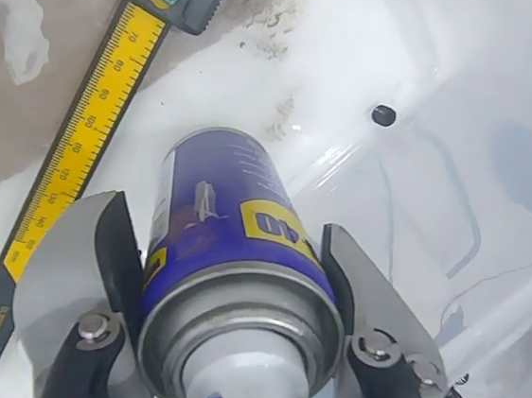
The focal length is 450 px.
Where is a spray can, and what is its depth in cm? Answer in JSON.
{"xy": [243, 325], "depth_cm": 9.0}
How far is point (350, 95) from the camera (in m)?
0.180
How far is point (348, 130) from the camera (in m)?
0.188
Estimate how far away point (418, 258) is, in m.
0.157
